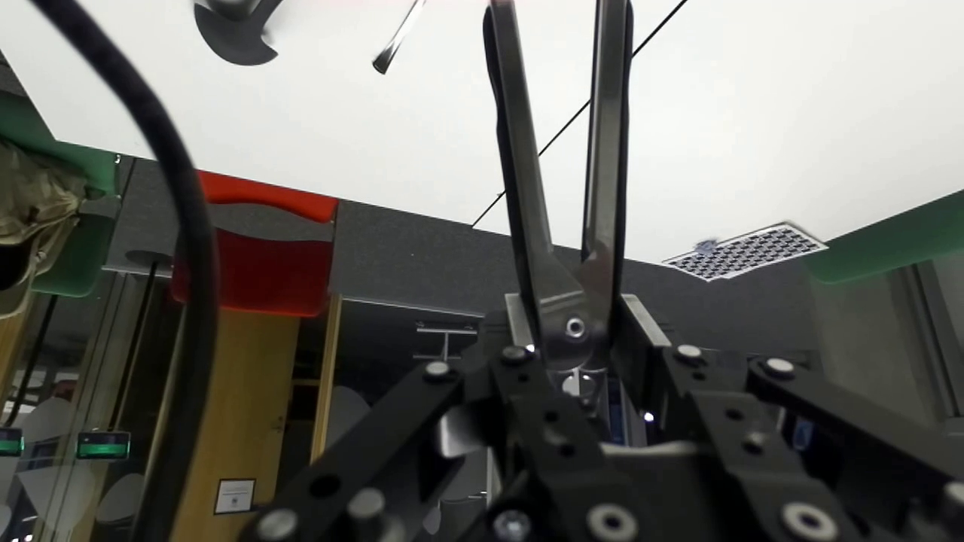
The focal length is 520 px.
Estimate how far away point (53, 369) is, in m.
3.861
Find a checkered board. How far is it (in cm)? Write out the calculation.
Position in the image: (745, 252)
Edges: (685, 272), (807, 235)
Apparent size = sqrt((807 - 685)**2 + (272 - 235)**2) = 127 px
Real size ~ 28.8 cm
Distance = focal length * real size / apparent size = 520 * 28.8 / 127 = 117.9 cm
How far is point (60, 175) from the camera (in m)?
1.448
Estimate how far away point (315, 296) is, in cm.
174.7
